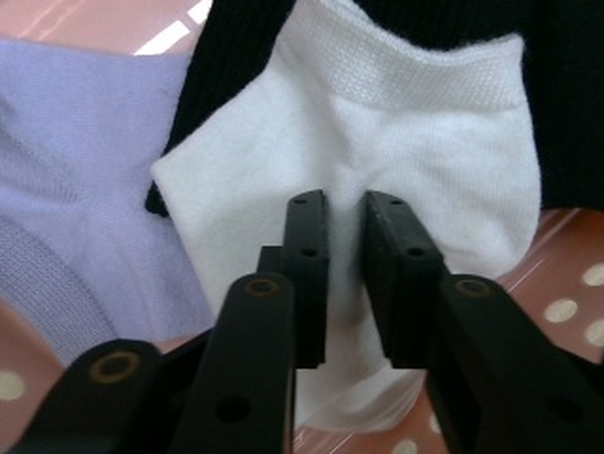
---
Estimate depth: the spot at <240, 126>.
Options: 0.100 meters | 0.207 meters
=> 0.100 meters
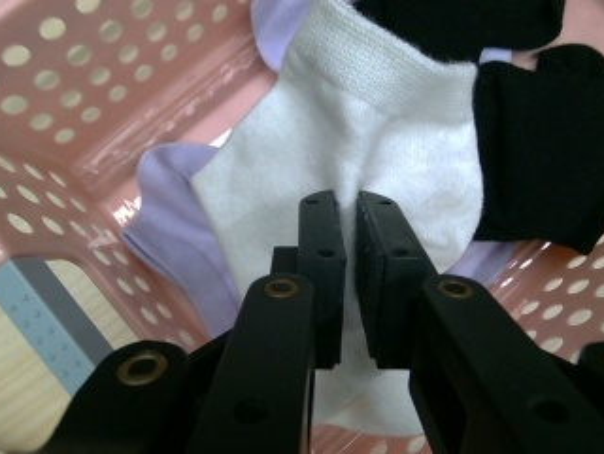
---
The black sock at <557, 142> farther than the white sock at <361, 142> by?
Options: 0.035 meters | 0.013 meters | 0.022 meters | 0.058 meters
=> 0.058 meters
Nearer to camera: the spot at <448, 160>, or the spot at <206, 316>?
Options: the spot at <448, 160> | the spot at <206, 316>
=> the spot at <448, 160>
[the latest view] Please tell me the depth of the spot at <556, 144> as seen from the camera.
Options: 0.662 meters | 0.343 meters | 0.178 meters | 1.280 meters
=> 0.178 meters
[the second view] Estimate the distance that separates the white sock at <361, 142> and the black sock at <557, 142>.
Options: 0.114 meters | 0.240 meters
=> 0.114 meters
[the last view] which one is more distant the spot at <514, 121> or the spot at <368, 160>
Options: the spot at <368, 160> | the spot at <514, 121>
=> the spot at <514, 121>
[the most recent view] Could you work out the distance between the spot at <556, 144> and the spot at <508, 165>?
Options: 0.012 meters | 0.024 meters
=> 0.024 meters
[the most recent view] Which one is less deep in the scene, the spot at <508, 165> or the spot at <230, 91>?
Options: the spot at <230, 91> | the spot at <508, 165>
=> the spot at <508, 165>
